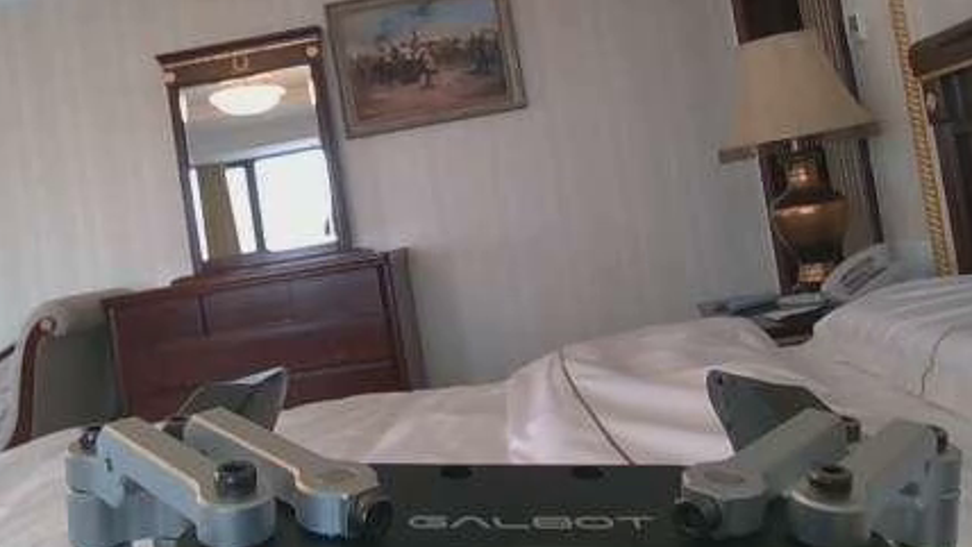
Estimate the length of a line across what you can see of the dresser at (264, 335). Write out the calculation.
Physical span ≈ 113.2 cm
Opposite edges: (116, 357), (413, 314)
Apparent span = √((413 - 116)² + (357 - 314)²) = 300 px
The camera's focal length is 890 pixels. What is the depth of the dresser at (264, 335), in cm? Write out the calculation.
Distance from the camera = focal length × physical span / apparent span = 890 × 113.2 / 300 = 335.8 cm
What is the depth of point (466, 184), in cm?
370.9
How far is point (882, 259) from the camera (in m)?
2.079
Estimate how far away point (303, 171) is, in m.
3.735
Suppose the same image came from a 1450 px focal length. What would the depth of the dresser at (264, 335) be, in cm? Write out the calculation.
Distance from the camera = focal length × physical span / apparent span = 1450 × 113.2 / 300 = 547.1 cm
